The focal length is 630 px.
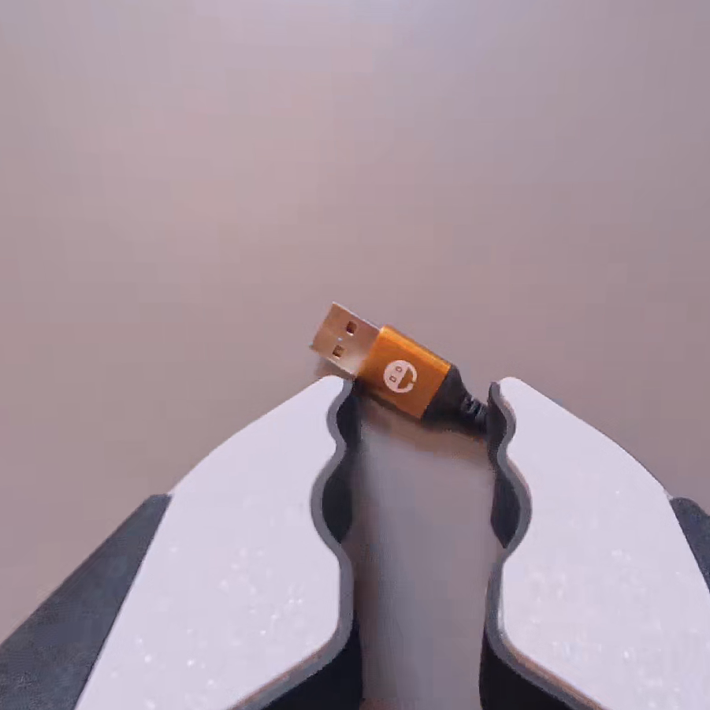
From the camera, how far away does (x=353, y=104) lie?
155 mm

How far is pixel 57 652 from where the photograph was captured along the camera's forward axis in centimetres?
7.1

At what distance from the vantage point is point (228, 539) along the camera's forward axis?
8.6cm

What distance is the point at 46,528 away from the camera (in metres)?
0.15

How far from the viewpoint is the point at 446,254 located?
5.87 inches

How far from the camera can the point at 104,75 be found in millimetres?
161

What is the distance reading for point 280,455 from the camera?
10.3 cm

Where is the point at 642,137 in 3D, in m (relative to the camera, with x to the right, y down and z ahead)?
(0.067, -0.049, 0.148)

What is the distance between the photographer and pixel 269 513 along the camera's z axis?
3.56 inches

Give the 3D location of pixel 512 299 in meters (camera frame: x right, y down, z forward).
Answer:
(0.037, -0.012, 0.146)

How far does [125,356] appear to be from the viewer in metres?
0.15
